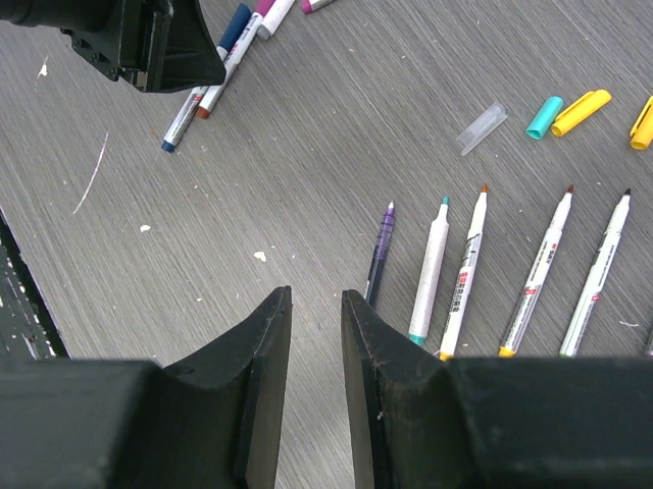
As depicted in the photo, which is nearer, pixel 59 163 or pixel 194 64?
pixel 194 64

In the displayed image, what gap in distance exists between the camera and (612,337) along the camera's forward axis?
279mm

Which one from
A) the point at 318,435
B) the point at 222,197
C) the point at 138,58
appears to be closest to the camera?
the point at 138,58

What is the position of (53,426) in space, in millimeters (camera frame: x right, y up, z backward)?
(-21, -14, -31)

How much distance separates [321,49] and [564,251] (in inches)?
9.75

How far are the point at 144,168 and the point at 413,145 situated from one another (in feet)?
0.754

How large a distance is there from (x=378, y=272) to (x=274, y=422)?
208mm

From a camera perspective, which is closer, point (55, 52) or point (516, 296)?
point (516, 296)

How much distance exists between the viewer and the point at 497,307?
0.293 metres

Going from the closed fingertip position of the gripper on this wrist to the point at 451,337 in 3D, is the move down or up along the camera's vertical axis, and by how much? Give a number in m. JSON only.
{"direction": "down", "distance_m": 0.046}

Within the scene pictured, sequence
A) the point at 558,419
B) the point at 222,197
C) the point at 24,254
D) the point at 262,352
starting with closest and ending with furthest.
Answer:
the point at 558,419, the point at 262,352, the point at 222,197, the point at 24,254

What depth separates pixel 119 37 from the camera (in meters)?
0.222

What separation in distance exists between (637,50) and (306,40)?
0.823 ft

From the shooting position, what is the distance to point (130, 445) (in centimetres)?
3.4

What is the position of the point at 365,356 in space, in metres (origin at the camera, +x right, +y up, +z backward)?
(0.009, -0.022, -0.083)

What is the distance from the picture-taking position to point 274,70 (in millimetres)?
337

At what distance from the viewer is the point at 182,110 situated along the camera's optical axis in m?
0.338

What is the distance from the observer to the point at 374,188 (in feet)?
1.034

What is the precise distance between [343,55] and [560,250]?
227 mm

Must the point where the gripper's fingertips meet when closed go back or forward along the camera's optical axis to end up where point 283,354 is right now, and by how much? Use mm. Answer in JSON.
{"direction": "back", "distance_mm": 27}

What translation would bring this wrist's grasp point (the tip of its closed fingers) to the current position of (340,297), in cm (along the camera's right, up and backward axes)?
(1.7, -2.0, -16.3)

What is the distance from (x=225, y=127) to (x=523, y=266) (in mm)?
262

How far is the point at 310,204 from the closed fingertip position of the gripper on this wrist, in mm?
181

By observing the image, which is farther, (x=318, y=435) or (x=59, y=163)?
(x=59, y=163)

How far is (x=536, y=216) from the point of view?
0.294 m

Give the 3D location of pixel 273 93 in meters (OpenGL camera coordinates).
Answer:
(-0.040, 0.131, -0.336)

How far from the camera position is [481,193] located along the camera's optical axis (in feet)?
0.980
